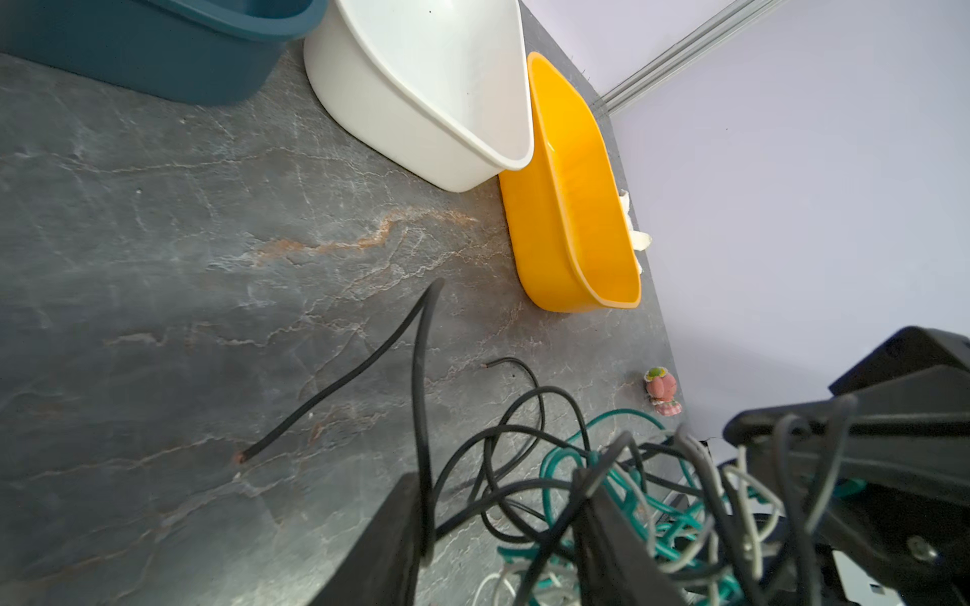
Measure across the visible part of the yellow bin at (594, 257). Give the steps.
Physical span ≈ 18.6 cm
Edge pixels: (531, 92), (588, 310)
Span in pixels = √((588 − 531)² + (310 − 92)²) = 225 px
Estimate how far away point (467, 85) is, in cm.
33.5
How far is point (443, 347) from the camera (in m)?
0.236
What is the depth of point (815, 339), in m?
0.562
